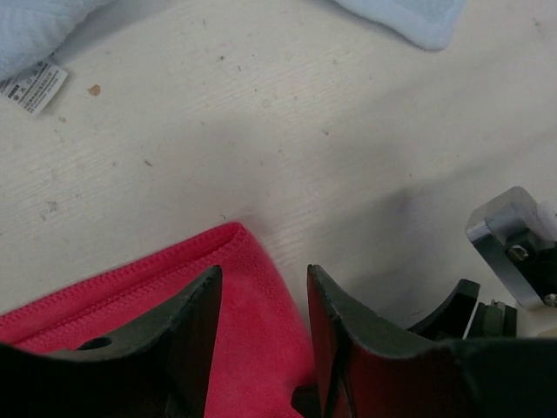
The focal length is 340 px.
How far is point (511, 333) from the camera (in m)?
0.153
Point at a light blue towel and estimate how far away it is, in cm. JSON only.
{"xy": [424, 21], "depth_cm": 19.8}
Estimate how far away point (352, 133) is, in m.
0.211
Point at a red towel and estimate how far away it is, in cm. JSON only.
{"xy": [262, 359], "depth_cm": 22.6}
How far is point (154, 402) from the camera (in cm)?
6.4
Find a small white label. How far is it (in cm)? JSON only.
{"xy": [31, 89], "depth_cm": 17.8}
